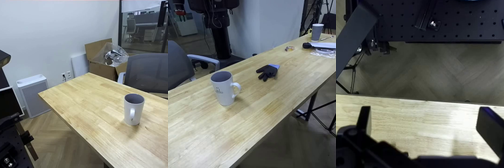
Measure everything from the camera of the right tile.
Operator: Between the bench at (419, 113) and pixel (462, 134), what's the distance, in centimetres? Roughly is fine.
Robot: 17 cm
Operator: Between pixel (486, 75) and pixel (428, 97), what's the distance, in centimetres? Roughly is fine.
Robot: 42 cm
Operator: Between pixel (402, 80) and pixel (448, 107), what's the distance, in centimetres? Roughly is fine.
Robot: 80 cm
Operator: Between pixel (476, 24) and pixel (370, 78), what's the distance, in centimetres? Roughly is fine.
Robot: 105 cm
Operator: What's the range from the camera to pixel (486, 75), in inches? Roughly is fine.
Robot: 56 in
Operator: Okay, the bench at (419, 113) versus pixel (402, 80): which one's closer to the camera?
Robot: The bench at (419, 113)
